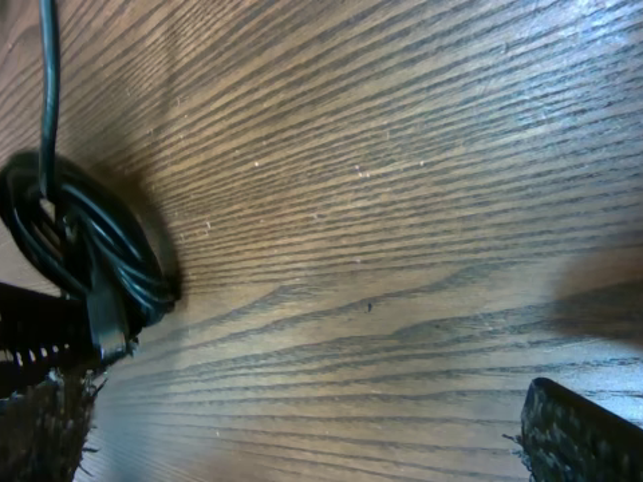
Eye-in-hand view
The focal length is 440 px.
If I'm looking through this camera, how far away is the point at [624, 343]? 10.3cm.
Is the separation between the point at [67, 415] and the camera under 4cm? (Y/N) N.
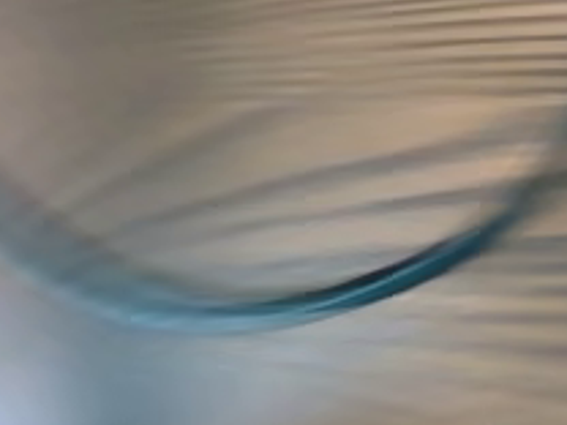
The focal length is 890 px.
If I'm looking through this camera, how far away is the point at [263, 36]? 23.3cm.
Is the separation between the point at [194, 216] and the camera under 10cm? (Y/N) N.
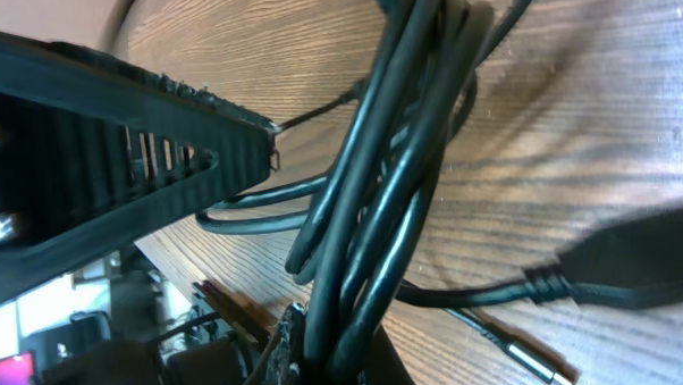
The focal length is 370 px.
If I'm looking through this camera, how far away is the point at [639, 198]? 14.1cm.
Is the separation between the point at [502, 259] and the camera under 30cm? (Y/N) Y.
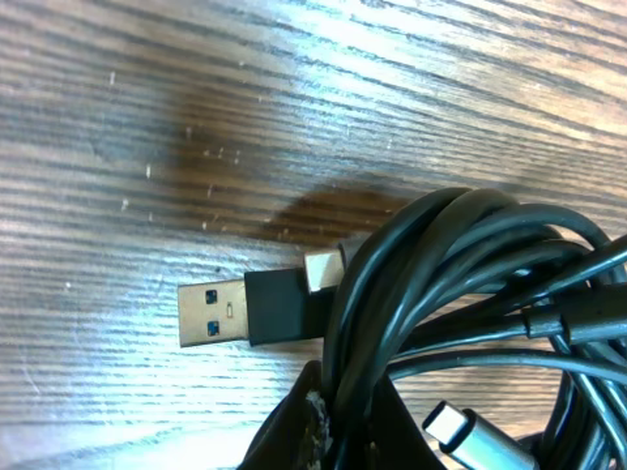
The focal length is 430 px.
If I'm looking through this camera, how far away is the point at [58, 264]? 11.7cm.
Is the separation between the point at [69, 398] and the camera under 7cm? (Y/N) N.
